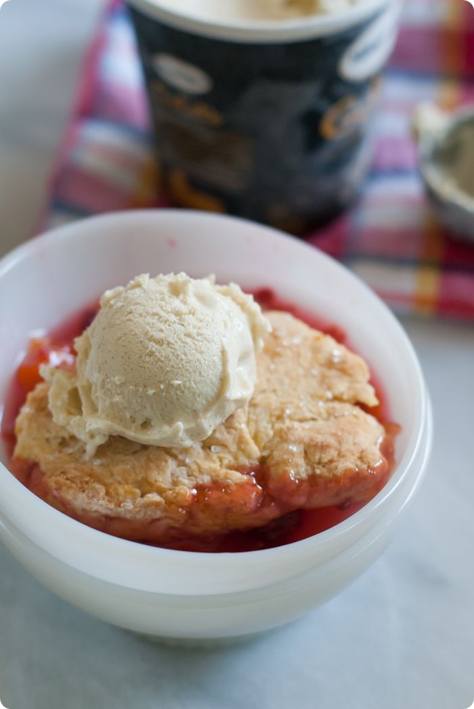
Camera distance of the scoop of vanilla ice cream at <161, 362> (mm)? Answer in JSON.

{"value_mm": 301}

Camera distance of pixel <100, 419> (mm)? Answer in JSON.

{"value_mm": 303}

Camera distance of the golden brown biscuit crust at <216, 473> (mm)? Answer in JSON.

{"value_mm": 305}

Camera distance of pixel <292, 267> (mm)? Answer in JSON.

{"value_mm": 370}

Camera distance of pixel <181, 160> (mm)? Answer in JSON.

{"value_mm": 426}

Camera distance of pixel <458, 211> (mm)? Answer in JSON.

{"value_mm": 423}

